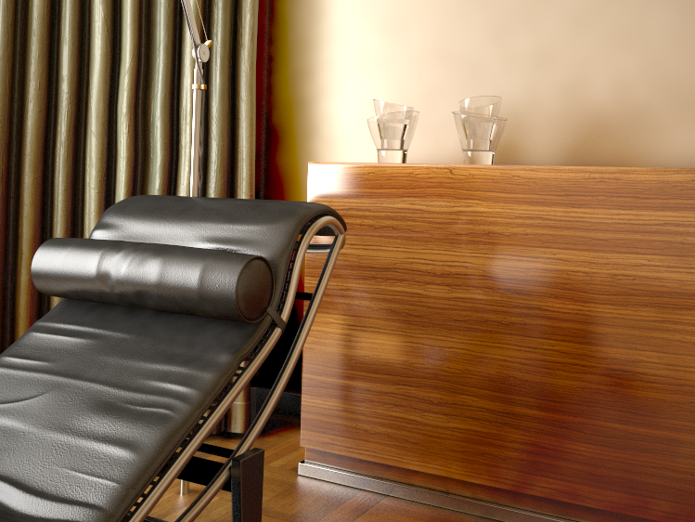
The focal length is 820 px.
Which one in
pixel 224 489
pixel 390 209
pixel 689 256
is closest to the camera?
pixel 224 489

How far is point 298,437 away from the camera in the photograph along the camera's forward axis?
2.79 m

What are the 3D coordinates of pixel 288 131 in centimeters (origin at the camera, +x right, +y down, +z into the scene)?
(-21, -46, 289)

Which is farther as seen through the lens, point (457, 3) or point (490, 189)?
point (457, 3)

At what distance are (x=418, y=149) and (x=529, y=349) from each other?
0.85 meters

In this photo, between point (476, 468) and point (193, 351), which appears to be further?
point (476, 468)

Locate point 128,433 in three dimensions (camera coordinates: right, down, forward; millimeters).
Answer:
(-374, 290, 1457)

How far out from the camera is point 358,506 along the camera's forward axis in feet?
7.34

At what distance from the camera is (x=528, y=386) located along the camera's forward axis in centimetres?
209

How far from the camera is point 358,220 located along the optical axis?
228 centimetres

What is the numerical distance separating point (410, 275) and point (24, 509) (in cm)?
114

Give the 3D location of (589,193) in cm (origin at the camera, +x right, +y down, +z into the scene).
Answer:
(59, -16, 197)

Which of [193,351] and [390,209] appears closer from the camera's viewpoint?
[193,351]

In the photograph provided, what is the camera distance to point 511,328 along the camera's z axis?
2096 mm

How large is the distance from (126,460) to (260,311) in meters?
0.37

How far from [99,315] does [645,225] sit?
4.10 ft

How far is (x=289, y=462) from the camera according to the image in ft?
8.39

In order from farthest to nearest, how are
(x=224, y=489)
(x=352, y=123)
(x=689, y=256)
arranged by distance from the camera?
1. (x=352, y=123)
2. (x=689, y=256)
3. (x=224, y=489)

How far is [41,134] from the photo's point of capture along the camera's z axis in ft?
8.45

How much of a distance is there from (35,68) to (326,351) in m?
1.27

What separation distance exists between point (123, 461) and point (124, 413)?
4.7 inches

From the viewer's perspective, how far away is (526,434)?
2101mm

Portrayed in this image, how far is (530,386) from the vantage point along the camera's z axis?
2.09 meters
